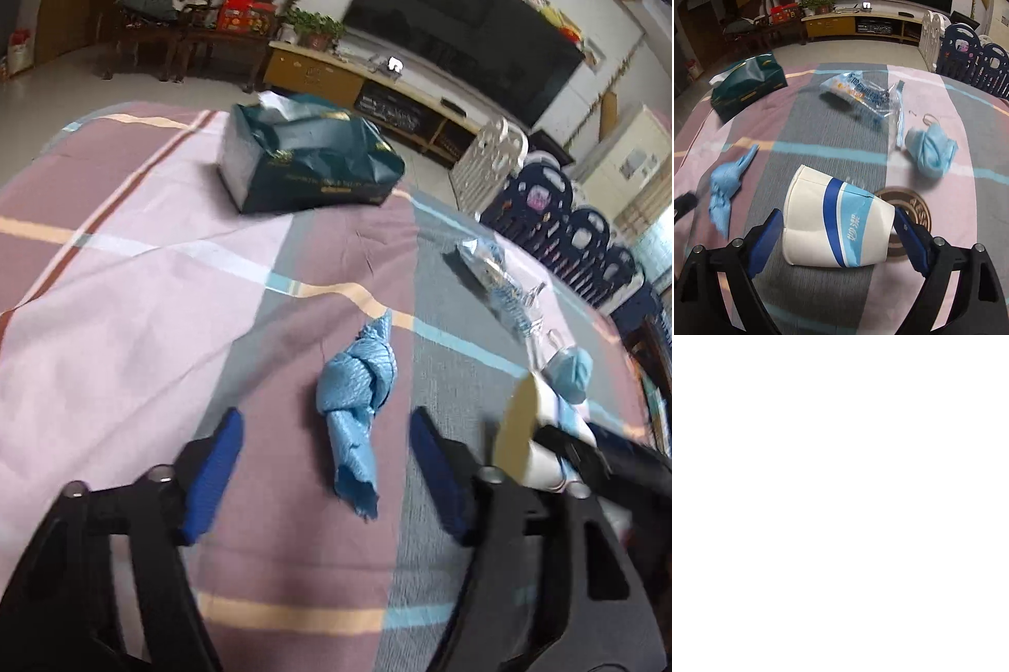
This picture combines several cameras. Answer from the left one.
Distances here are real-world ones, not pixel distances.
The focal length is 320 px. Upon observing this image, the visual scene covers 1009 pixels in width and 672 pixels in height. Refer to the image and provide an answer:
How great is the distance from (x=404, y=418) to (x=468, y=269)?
0.203 metres

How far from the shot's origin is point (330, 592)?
12.2 centimetres

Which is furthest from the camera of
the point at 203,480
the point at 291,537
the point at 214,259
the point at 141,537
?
the point at 214,259

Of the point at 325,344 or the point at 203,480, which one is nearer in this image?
the point at 203,480

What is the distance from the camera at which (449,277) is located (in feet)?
0.969

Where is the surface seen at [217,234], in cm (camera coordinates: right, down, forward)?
(-8.2, -7.1, 20.5)

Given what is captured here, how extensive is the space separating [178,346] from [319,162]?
17.1 centimetres

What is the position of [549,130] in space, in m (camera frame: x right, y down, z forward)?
(1.772, -1.662, 1.740)

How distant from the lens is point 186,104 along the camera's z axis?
1.259 metres

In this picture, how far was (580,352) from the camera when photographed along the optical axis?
0.261 metres

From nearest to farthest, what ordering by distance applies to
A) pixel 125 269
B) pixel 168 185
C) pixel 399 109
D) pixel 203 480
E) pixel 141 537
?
pixel 141 537 < pixel 203 480 < pixel 125 269 < pixel 168 185 < pixel 399 109

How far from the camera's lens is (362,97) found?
161.0cm

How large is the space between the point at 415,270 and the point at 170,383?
22.2cm

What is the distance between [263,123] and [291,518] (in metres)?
0.260

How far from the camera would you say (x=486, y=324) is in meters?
0.283

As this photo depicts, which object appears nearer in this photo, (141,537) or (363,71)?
(141,537)

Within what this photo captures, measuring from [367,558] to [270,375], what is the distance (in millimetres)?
115

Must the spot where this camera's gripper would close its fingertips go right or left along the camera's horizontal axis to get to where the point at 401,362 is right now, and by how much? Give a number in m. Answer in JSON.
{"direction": "right", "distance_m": 0.051}

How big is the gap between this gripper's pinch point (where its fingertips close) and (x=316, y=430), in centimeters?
4.1

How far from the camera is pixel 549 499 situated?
67 millimetres

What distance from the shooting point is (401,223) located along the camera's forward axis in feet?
1.000

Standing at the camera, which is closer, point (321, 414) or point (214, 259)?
point (321, 414)

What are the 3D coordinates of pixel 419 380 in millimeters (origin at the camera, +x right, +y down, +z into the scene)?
(58, 30, 214)

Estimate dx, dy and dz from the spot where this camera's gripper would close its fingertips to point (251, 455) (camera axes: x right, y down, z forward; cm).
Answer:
(-3.7, 2.6, 1.6)

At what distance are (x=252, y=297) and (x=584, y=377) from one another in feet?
1.031

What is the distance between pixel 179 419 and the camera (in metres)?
0.134

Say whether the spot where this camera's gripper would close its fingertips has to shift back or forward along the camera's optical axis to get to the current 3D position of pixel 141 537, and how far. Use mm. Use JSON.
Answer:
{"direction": "back", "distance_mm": 80}
